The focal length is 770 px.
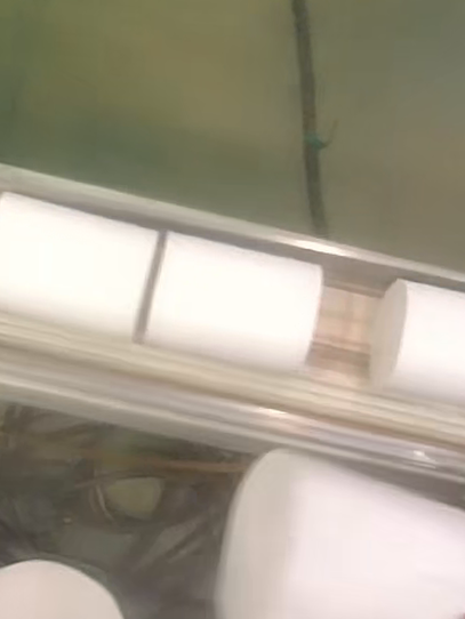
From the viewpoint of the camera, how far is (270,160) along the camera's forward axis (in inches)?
68.55

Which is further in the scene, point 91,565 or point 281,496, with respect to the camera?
point 91,565

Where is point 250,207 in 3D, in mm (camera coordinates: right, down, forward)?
(40, -224, 1701)

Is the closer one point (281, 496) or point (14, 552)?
point (281, 496)

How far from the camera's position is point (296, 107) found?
179.8 centimetres

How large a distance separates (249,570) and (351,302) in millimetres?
348

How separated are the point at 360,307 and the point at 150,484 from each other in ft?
3.278

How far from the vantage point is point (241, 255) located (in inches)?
24.35

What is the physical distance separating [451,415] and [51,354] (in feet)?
1.128

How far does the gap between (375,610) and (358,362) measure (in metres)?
0.335

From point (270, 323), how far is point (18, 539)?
43.85 inches

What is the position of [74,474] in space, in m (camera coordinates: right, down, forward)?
(-0.327, 0.343, 1.574)

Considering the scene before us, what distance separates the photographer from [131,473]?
1587 mm

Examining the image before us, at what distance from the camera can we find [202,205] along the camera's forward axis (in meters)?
1.678

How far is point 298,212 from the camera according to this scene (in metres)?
1.741

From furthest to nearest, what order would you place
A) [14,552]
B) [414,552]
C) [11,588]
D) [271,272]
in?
[14,552]
[271,272]
[414,552]
[11,588]

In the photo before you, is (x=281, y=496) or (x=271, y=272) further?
(x=271, y=272)

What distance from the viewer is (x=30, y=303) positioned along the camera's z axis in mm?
625

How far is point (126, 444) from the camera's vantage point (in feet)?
5.238

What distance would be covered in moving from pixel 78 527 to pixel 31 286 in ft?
3.443

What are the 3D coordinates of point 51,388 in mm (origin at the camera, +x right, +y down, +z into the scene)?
(-158, 70, 668)

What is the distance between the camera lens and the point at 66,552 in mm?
1529

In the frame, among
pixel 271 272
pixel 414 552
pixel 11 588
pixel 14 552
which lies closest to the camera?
pixel 11 588
